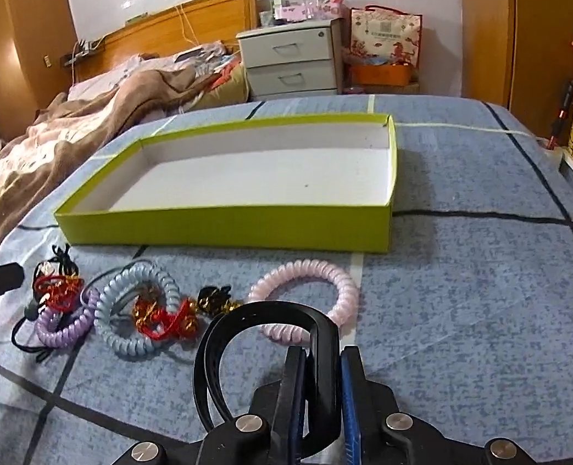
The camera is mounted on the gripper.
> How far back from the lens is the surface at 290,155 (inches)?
approx. 12.2 in
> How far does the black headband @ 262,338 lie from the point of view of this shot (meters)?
approx. 0.158 m
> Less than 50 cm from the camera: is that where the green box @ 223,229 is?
yep
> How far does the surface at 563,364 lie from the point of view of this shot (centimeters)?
approx. 10.8 cm
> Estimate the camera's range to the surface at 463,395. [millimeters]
approx. 113 mm
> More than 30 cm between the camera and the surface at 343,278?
nope
